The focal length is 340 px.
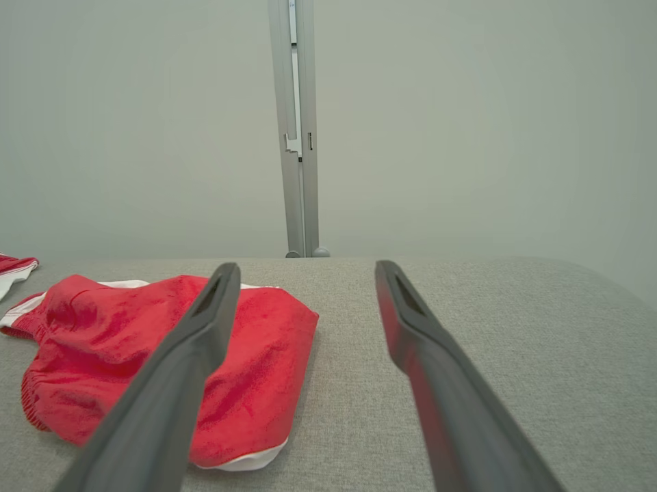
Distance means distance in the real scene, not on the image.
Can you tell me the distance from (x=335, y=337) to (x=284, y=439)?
118 millimetres

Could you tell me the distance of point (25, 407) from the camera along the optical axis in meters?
0.204

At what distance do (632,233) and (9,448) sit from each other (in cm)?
102.9

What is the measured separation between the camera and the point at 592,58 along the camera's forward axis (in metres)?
0.621

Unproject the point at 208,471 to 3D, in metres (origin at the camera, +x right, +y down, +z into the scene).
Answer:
(-0.076, 0.143, 0.204)

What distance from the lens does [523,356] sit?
30.2 cm

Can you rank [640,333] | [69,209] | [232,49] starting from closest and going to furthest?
[640,333], [232,49], [69,209]

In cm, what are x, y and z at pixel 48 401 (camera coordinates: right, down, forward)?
(-17.6, 9.9, 19.2)

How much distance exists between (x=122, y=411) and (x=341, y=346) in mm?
260

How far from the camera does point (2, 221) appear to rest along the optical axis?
0.757 m

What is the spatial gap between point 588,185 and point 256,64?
698 millimetres

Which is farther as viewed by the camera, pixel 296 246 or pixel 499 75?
pixel 296 246

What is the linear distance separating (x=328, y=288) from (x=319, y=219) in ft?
1.263

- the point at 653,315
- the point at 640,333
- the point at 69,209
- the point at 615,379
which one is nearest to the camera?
the point at 615,379

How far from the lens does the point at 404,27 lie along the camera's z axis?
608 millimetres

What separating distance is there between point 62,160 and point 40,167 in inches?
2.46

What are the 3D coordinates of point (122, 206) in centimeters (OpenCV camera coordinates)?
(-48.1, -9.2, 74.1)

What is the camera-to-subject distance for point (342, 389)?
0.263 metres

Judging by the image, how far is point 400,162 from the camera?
2.319ft

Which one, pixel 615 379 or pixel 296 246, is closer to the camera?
pixel 615 379

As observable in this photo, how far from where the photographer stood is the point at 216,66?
624 mm

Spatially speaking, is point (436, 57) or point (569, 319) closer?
point (569, 319)

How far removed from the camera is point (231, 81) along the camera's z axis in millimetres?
636
